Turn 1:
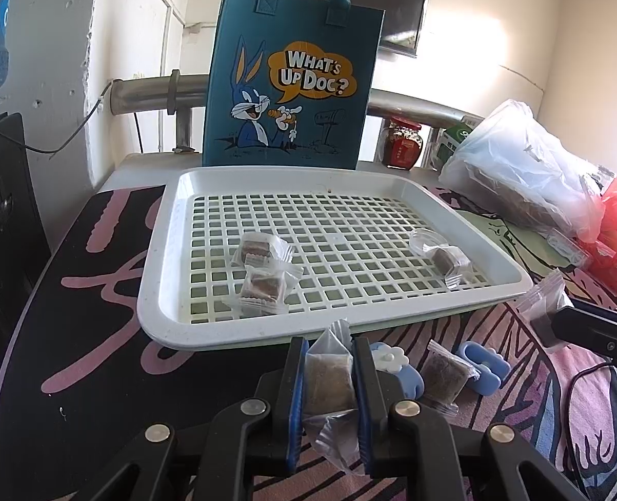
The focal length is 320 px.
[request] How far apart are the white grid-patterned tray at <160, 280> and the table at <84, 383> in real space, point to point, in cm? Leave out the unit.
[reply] 8.2
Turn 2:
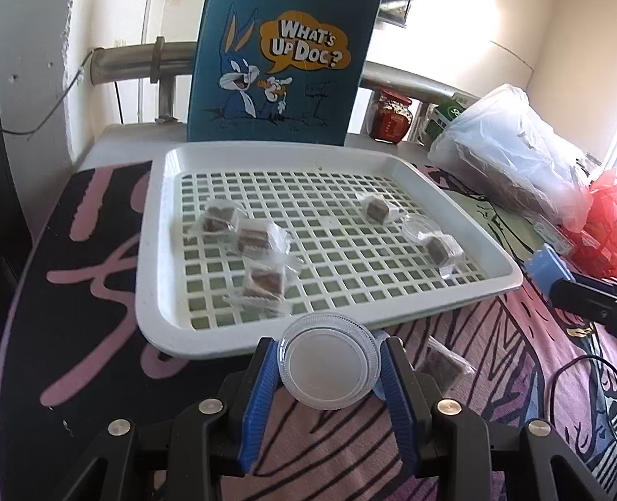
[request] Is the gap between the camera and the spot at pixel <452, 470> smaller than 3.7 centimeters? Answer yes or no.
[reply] No
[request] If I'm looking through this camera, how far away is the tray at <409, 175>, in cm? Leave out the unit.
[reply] 39.3
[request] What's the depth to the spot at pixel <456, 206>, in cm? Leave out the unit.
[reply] 33.1
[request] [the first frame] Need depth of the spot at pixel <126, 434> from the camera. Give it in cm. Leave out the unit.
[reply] 12.3
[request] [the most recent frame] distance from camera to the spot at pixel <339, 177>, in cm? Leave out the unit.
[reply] 37.5
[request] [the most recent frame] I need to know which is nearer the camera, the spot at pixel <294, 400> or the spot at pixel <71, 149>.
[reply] spot at pixel <294, 400>
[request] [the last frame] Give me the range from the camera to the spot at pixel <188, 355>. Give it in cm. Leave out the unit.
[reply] 13.8
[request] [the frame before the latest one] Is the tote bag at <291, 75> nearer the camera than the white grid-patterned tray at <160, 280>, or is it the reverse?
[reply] white grid-patterned tray
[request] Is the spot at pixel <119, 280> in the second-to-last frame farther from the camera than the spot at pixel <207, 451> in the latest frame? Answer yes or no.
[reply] Yes
